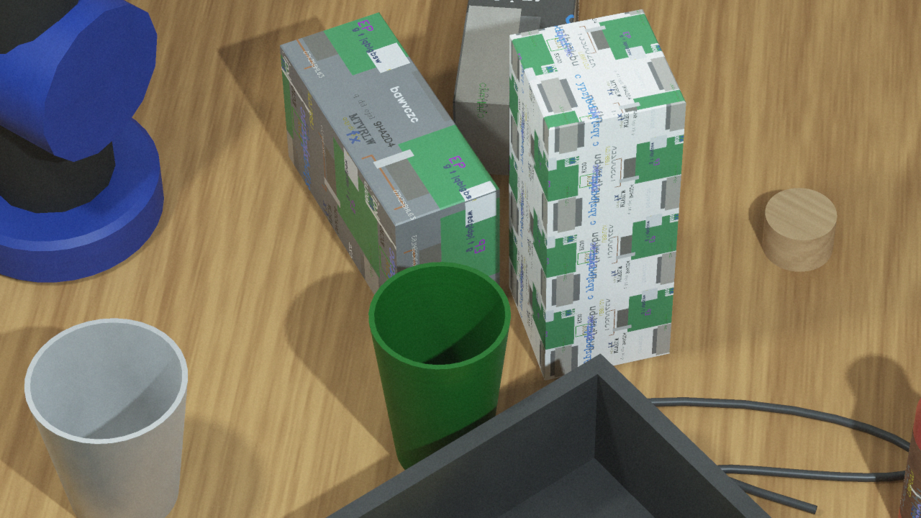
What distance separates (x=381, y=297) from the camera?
150.2 centimetres

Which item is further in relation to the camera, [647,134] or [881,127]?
[881,127]

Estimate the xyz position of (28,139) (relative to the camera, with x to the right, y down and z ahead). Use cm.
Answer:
(-24.0, -6.7, 157.7)

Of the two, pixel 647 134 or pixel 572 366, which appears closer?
pixel 647 134

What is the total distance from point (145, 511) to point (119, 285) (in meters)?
0.184

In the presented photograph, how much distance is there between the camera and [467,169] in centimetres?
158.6

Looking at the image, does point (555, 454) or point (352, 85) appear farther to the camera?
point (352, 85)

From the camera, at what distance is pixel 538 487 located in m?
1.545

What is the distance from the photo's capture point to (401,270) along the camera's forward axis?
5.207 feet

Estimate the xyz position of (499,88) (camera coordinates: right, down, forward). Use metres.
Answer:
(0.023, -0.101, 1.677)

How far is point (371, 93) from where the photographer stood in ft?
5.341

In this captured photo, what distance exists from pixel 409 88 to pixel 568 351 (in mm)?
179

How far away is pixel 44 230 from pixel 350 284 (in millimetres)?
180

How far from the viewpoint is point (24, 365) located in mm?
1617

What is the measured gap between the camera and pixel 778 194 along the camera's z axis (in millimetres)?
1663

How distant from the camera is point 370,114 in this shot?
1.617 m

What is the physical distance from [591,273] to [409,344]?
107 mm
